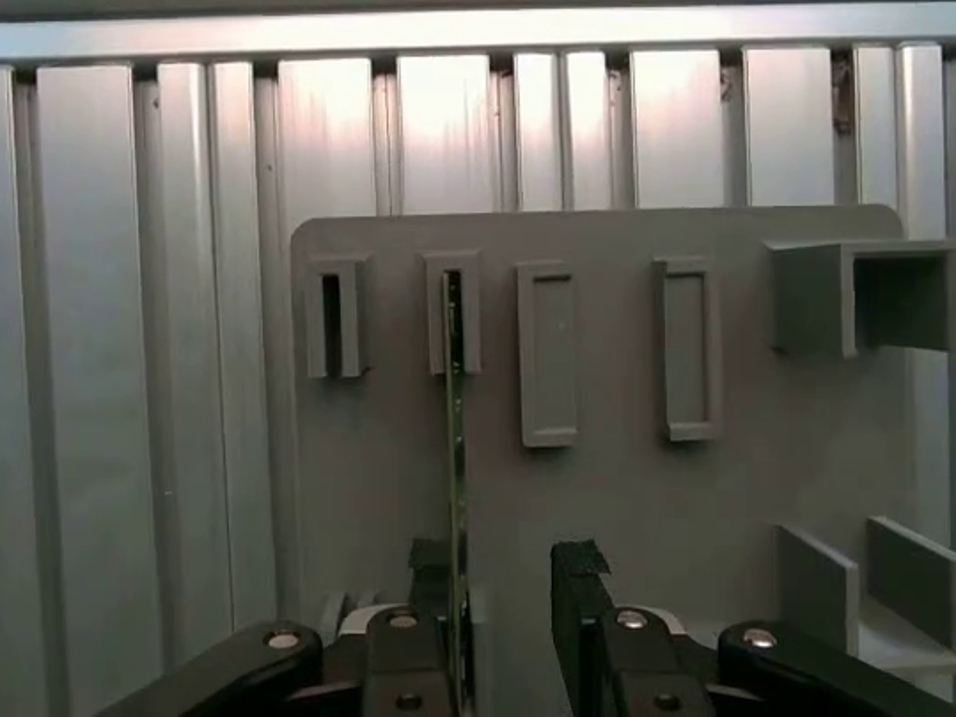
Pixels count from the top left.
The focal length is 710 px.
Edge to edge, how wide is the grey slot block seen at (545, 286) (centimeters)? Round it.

2 centimeters.

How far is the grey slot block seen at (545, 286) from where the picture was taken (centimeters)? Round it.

22 centimeters.

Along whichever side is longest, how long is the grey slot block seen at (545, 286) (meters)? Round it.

0.06 meters.

